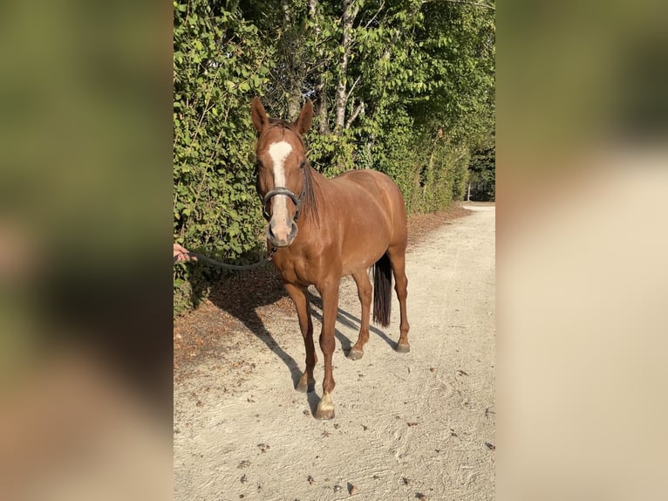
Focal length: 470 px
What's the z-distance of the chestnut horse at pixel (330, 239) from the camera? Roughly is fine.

That's 2.62 metres.

